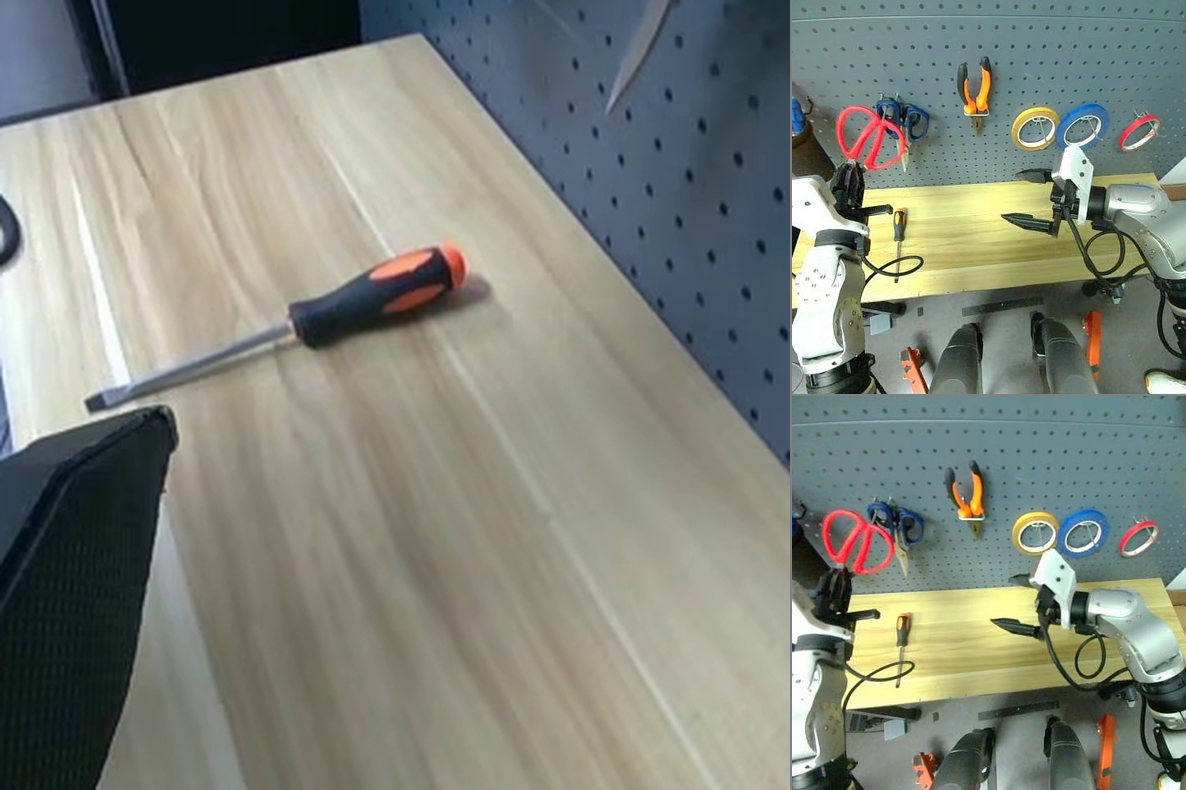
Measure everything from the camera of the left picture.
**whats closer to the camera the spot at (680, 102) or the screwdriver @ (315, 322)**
the spot at (680, 102)

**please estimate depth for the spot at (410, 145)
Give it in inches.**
21.6in

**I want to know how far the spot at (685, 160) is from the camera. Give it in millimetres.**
390mm

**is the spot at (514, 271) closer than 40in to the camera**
yes

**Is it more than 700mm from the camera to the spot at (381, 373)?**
no

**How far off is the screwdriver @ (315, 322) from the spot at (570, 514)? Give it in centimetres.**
14.6cm

